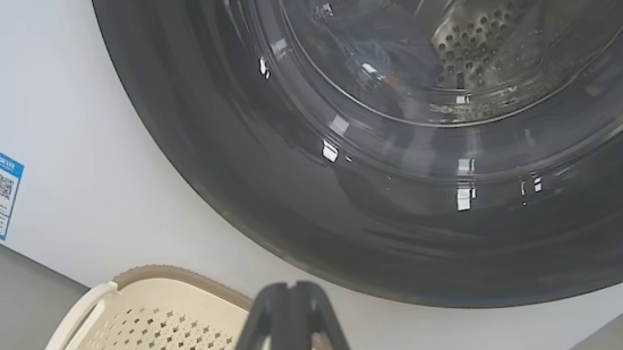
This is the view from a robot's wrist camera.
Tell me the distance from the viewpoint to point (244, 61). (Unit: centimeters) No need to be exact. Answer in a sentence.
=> From the viewpoint of this photo, point (244, 61) is 40 cm away.
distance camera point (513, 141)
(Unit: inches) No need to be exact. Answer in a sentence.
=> Point (513, 141) appears at a camera distance of 17 in.
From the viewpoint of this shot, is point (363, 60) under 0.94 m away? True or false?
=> true
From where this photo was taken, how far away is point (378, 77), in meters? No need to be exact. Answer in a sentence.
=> In camera coordinates, point (378, 77) has a depth of 0.42 m.
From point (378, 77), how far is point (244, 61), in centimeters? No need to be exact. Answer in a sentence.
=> The actual distance between point (378, 77) and point (244, 61) is close to 10 cm.
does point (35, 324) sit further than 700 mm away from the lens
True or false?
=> false
